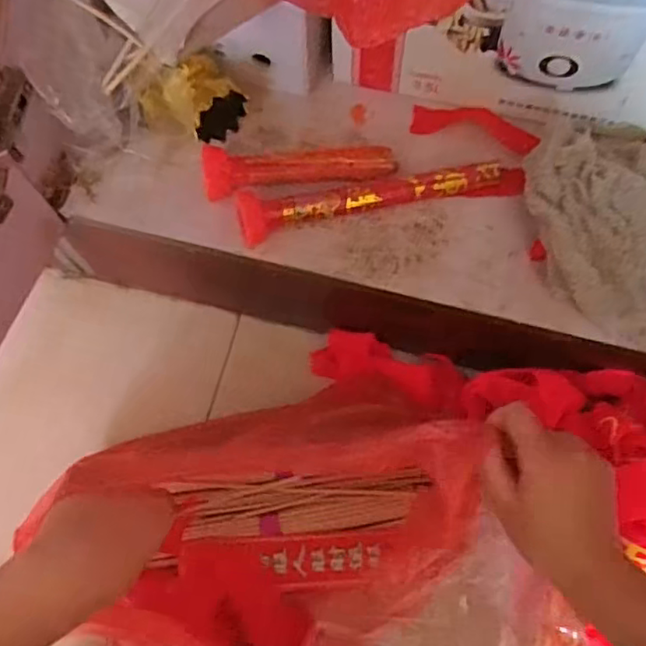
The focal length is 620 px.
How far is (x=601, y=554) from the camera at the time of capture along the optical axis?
0.359 m

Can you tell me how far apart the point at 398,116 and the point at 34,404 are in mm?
409

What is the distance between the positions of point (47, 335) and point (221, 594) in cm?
28.3

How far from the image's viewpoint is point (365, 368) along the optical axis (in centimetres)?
55.2

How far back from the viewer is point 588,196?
43.7 cm

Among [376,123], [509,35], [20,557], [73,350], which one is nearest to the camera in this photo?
[20,557]

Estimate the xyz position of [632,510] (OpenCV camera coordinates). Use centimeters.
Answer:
(22.4, 13.5, 44.7)

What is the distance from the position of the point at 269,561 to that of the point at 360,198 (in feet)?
0.975

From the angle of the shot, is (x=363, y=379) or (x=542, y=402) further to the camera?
(x=363, y=379)

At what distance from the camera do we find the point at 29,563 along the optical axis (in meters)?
0.321

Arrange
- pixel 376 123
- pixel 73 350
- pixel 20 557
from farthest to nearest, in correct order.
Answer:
pixel 73 350, pixel 376 123, pixel 20 557

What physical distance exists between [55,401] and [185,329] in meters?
0.133

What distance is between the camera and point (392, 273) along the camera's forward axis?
0.463 m

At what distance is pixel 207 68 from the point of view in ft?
1.569

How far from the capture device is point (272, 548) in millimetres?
503

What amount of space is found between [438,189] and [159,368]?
30.6 cm

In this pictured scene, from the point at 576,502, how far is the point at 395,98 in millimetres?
340

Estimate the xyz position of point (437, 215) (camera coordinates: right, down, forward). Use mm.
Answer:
(89, -83, 480)

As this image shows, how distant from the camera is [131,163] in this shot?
497mm

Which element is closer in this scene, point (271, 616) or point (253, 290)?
point (271, 616)

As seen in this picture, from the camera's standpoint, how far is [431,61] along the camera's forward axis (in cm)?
47.7

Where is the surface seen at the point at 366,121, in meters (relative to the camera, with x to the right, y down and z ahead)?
(0.036, -0.167, 0.511)

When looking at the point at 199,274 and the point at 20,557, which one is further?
the point at 199,274
